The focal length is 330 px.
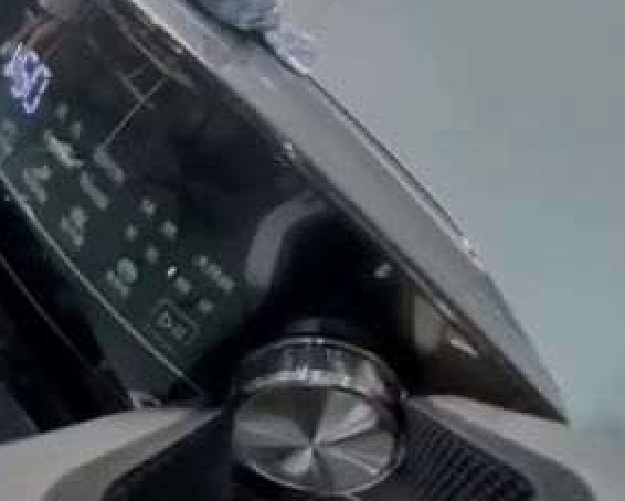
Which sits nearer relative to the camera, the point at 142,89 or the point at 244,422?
the point at 142,89

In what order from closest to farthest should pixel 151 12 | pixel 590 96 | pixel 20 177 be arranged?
pixel 151 12 → pixel 20 177 → pixel 590 96

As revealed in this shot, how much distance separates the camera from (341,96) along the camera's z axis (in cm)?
78.0

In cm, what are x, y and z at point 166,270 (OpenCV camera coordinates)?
(-5.1, 0.7, 11.2)

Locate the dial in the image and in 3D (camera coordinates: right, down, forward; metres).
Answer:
[316, 420], at (0.001, 0.063, 0.115)

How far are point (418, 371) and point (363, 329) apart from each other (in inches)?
1.15

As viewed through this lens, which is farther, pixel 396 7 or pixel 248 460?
pixel 396 7

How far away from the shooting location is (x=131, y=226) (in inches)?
4.32

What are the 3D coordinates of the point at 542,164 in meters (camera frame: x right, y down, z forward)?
(0.566, -0.209, 0.703)

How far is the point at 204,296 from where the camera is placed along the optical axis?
11.3cm

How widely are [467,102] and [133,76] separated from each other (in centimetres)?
80.9

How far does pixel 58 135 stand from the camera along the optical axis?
10.5 centimetres

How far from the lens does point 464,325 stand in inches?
4.15

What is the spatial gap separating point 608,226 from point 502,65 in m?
0.504

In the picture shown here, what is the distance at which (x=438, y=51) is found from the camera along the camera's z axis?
69.2 cm

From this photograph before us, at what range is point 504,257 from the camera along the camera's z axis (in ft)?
2.599

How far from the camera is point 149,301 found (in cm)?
11.7

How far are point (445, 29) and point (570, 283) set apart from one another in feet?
2.426
